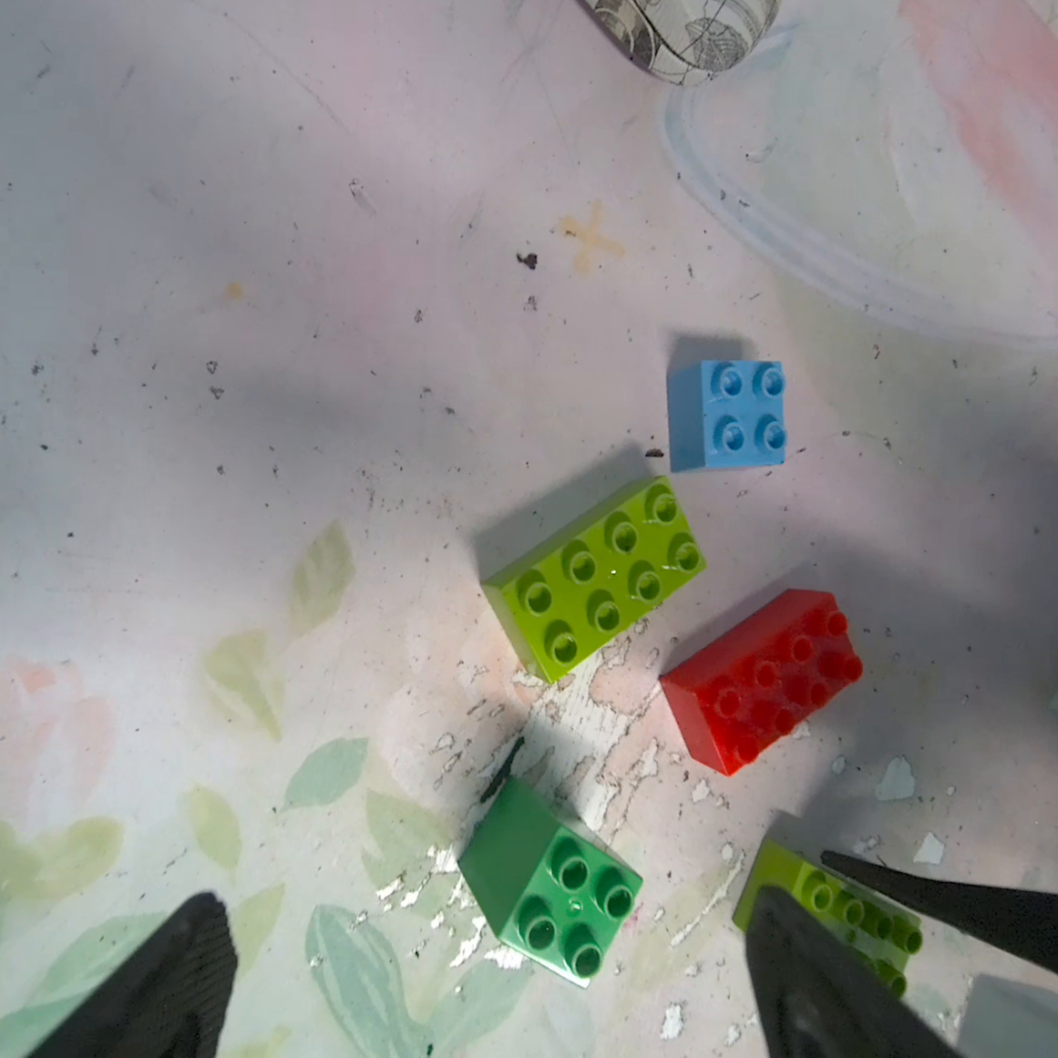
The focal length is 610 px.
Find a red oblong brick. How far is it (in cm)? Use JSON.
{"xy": [761, 679], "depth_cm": 20.4}
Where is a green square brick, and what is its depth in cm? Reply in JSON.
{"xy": [554, 882], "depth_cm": 16.2}
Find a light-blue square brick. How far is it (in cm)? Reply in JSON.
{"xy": [726, 416], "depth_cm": 19.8}
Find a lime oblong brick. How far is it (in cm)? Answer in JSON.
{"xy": [597, 576], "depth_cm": 18.5}
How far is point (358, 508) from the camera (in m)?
0.18
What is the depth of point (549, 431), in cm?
20.0
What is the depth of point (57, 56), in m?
0.16
